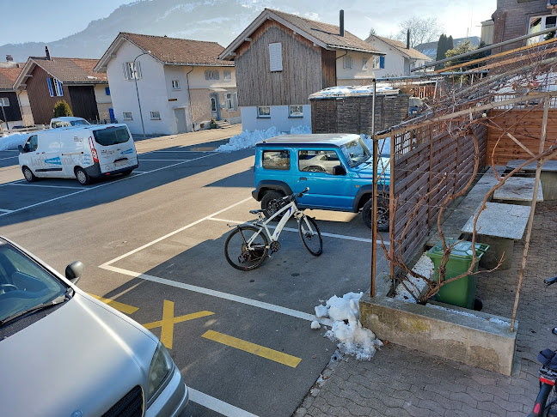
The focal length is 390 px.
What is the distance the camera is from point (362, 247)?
24.9 feet

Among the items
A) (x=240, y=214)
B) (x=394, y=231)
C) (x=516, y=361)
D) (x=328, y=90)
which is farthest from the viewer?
(x=328, y=90)

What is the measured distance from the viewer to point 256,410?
154 inches

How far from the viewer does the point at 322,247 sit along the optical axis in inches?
301

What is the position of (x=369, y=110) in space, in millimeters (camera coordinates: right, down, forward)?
(4391, -4766, 18891)

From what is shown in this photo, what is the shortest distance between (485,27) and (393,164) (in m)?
30.9

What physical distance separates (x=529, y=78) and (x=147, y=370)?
8255 millimetres

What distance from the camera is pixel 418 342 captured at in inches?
178

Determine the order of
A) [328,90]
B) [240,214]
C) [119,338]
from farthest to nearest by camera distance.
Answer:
[328,90] > [240,214] > [119,338]

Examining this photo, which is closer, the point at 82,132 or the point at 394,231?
the point at 394,231

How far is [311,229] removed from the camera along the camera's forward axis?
7309 mm

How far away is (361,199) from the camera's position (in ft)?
27.4

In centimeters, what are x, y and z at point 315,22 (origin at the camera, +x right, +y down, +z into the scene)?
(274, -1395, 2925)

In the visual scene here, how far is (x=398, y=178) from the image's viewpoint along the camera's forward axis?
5430 millimetres

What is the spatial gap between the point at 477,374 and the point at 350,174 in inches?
191

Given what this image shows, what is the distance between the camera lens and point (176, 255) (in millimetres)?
7938

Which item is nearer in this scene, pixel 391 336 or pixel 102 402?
pixel 102 402

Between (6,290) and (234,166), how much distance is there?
1375cm

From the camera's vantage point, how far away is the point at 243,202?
11.4 meters

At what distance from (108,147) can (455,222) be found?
42.4ft

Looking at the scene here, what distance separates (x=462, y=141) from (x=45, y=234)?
1033cm

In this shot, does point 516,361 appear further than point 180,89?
No

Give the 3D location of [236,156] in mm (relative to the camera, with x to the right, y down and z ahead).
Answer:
(-2132, -2660, 19953)
